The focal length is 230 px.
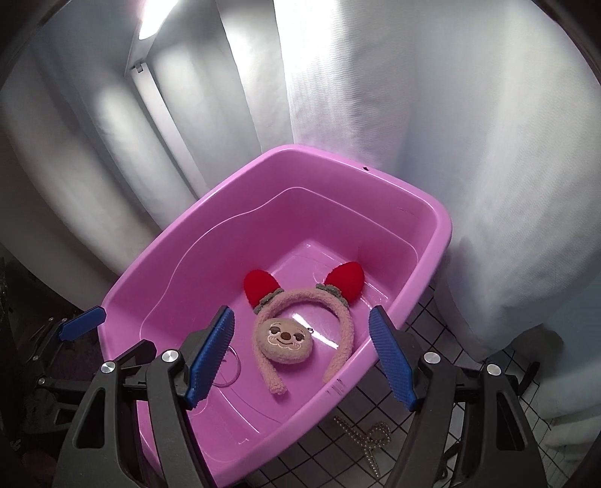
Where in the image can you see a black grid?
[421,338]

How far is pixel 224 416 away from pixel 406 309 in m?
0.300

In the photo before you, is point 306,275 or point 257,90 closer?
point 257,90

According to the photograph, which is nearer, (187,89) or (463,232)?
(463,232)

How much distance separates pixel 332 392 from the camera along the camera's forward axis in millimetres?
125

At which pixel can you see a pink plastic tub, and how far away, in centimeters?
(158, 248), 23.8 centimeters

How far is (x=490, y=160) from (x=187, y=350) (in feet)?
0.852

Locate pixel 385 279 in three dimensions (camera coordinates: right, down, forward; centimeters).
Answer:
(12.3, 3.4, 32.6)

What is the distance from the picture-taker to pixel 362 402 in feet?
0.864

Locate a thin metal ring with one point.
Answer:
[229, 370]

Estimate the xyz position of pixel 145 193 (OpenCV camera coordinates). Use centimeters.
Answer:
(-27.2, -10.8, 32.4)

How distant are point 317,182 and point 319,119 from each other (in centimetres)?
9.2

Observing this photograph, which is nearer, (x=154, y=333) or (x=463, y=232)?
(x=463, y=232)

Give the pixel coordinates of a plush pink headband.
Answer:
(342, 319)

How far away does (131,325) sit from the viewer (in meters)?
0.233

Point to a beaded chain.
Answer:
(370, 443)

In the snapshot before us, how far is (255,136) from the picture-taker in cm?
42.3

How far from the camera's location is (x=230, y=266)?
13.23 inches

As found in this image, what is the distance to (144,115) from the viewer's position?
0.895ft

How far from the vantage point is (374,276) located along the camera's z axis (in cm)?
34.3

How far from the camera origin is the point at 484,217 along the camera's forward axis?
0.542 feet

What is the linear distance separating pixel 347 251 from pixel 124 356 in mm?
324
